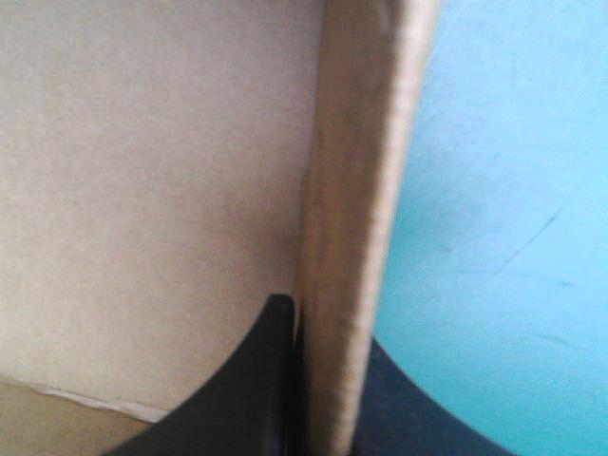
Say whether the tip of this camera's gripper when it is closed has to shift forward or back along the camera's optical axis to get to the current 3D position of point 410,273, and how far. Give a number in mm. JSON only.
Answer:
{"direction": "forward", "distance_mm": 57}

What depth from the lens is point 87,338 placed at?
0.189 meters

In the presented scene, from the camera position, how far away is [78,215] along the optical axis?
0.178 metres

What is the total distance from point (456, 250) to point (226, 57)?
0.357 feet

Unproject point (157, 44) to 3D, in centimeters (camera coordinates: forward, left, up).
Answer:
(16.3, 5.0, 5.6)

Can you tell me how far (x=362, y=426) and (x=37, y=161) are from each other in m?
0.159

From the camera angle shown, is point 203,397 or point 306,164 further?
point 306,164

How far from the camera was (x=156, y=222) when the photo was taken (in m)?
0.177

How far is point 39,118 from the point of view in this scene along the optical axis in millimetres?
171

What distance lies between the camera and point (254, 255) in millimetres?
177

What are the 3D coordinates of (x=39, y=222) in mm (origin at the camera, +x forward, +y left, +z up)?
(180, 100, -6)

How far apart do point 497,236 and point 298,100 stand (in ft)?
0.289

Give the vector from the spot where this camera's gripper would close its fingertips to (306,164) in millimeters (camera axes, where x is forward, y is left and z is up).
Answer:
(46, 0, 47)

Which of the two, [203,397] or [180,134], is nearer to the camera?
[203,397]

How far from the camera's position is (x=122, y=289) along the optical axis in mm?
183

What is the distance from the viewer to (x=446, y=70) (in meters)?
0.163

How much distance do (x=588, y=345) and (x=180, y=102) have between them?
17.7 cm

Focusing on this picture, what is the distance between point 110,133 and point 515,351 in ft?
0.567

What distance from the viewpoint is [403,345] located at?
186 millimetres

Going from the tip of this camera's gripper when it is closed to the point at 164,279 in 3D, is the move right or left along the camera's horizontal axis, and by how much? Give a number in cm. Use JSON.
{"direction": "left", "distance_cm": 5.5}

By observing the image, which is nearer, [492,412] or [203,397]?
[203,397]

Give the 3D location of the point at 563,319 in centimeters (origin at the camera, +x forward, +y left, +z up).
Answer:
(17.9, -9.8, -4.3)

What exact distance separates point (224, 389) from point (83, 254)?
0.418 ft

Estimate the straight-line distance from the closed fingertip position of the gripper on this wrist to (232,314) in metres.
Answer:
0.067

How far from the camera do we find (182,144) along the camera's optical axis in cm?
17.0
